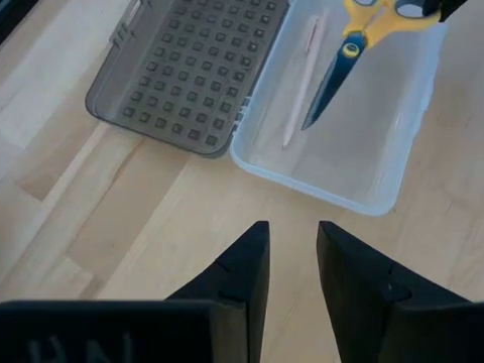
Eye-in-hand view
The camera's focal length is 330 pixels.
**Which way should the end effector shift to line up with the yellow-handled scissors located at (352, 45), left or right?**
right

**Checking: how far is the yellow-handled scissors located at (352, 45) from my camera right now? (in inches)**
9.3 in

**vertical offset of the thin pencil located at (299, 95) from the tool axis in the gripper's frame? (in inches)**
1.2 in up

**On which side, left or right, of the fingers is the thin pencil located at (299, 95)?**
right

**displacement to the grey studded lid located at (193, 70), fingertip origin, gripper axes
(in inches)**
3.0 in to the left, 2.1 in up, 9.3 in forward

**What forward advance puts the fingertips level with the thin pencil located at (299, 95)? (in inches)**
8.6 in

